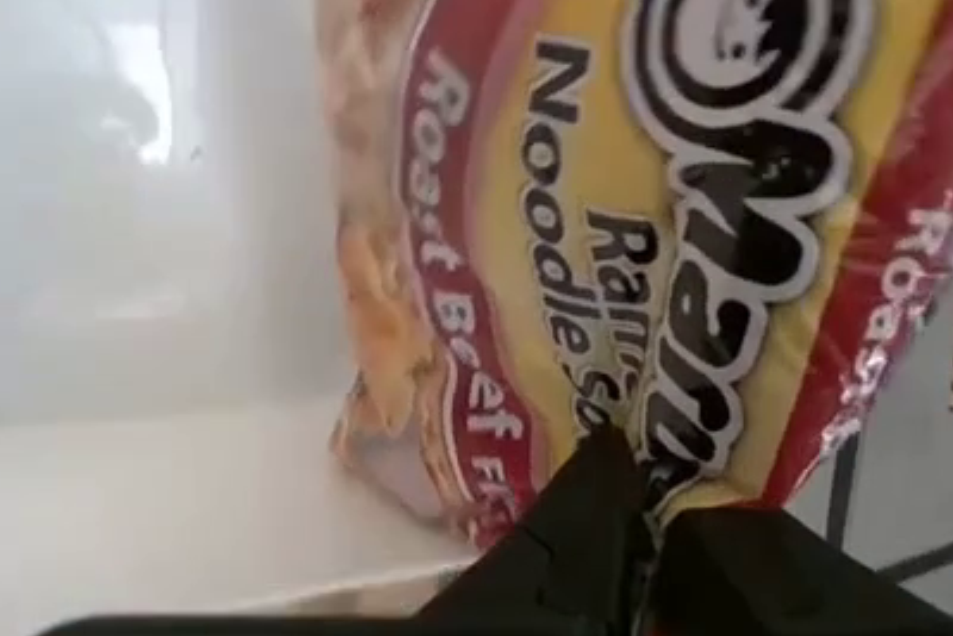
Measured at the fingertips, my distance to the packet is 54 millimeters.
